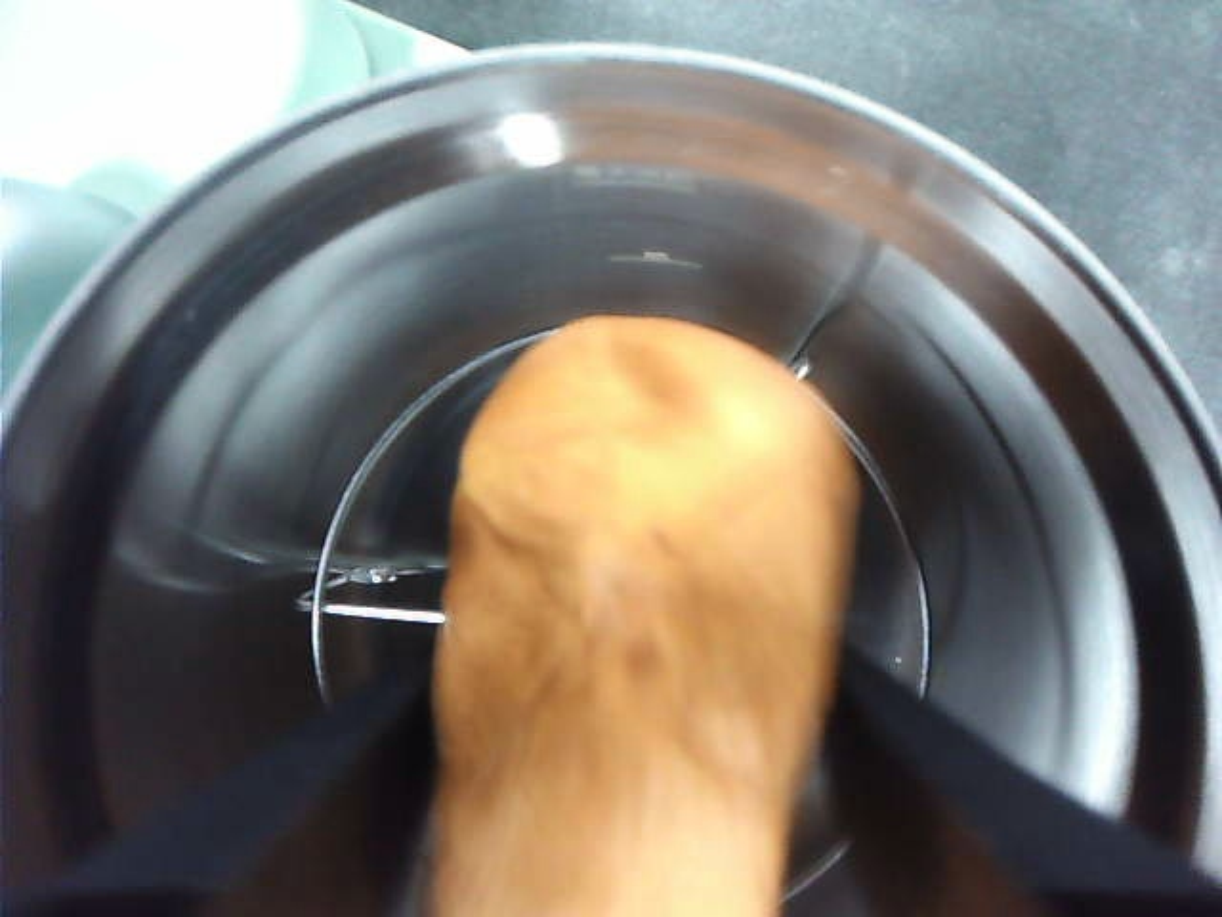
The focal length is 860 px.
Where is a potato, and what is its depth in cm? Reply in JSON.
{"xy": [640, 612], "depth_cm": 8.6}
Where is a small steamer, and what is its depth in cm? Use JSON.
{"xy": [1070, 480], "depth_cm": 10.7}
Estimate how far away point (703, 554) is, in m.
0.089
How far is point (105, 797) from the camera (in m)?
0.109
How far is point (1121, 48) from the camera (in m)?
0.231
